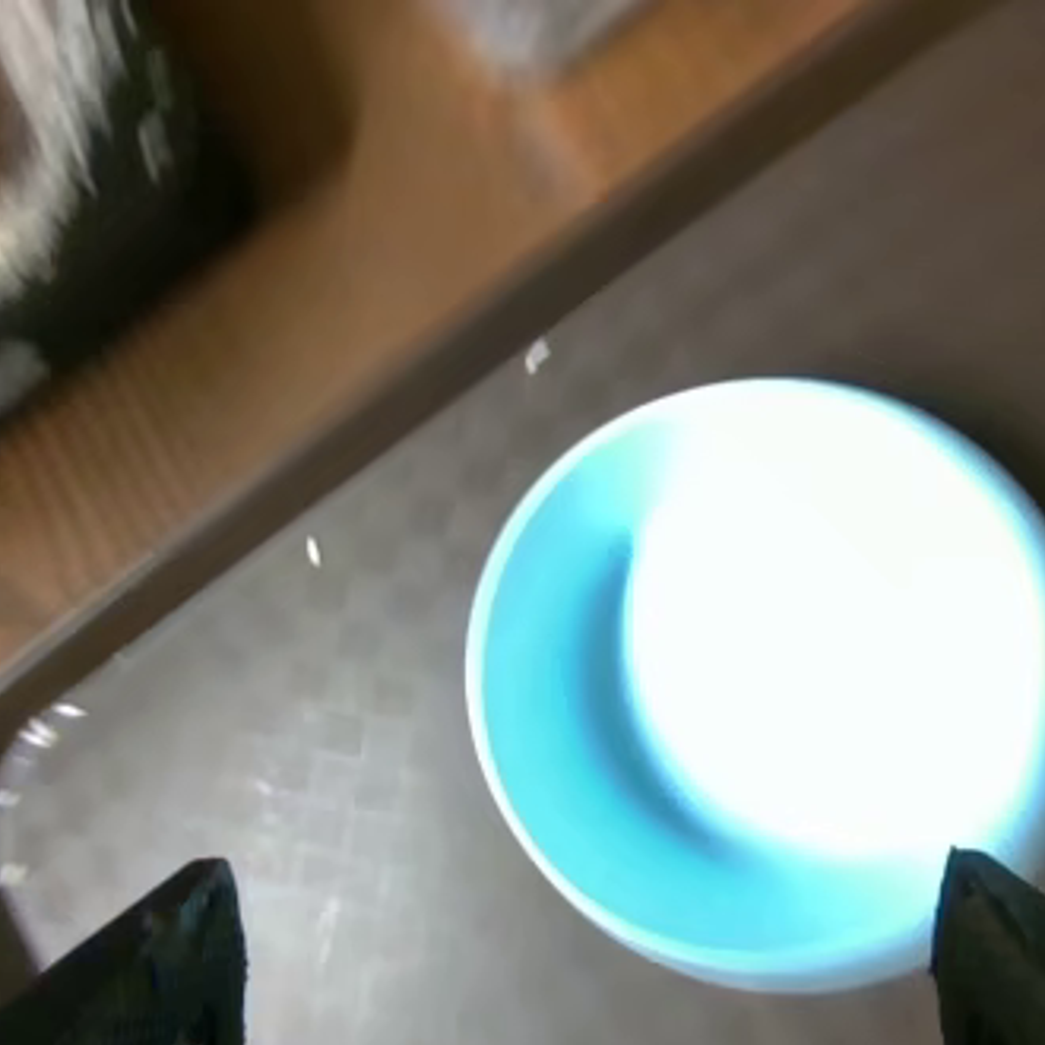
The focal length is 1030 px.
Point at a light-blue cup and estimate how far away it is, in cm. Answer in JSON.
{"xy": [780, 638], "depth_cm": 25.0}
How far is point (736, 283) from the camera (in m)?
0.265
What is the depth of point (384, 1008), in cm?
26.5
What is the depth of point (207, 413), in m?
0.293
